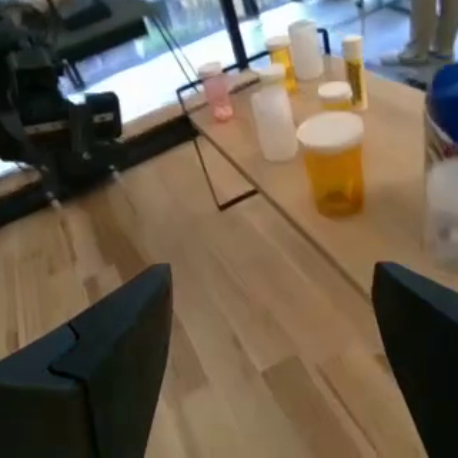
which is nearer, the broad white lid near <336, 89> or the white cap near <330, 131>
Answer in JSON.
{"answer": "white cap"}
The white bottle near <273, 114>: how wide (millimeters)? Answer in JSON.
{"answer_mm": 32}
What's the straight distance from the white cap near <330, 131> over to the broad white lid near <336, 89> (millimeters)? Answer in JSON.
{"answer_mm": 72}
